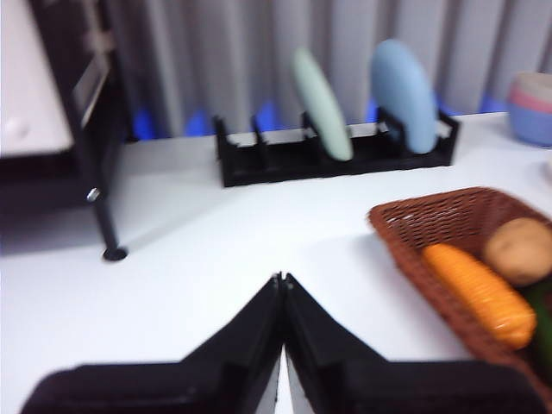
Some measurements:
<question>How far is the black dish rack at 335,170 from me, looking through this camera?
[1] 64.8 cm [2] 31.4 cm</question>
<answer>[1] 64.8 cm</answer>
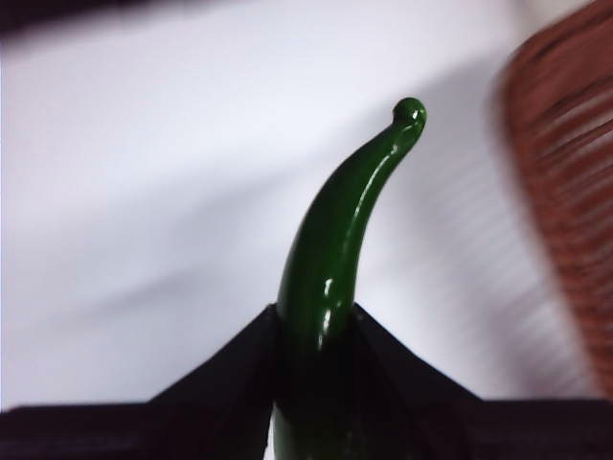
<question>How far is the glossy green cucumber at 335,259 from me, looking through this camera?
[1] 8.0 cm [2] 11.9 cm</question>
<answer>[2] 11.9 cm</answer>
